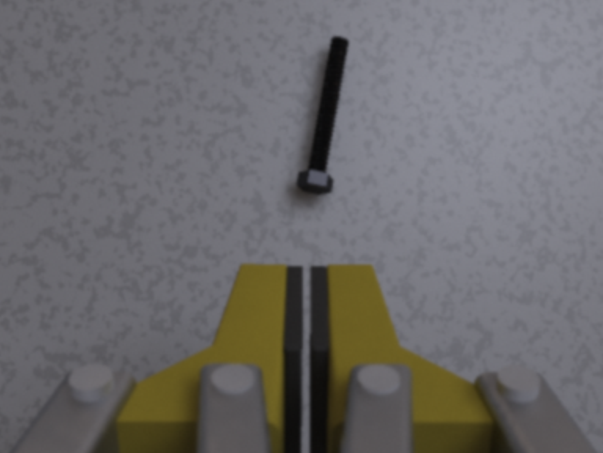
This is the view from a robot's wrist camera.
For this image, determine the depth of the bolt seen at column 325, row 121. Roughly 16.3 cm.
Distance between the bolt seen at column 325, row 121 and point column 36, row 79 please Roughly 5.6 cm.
What distance is point column 561, row 173 from the camera at? Roughly 17.5 cm.
Let me check the distance from point column 306, row 254 to point column 415, row 118. Roughly 3.7 cm.
How far away does point column 495, row 301 sit from the point where this was shot? Roughly 16.7 cm.
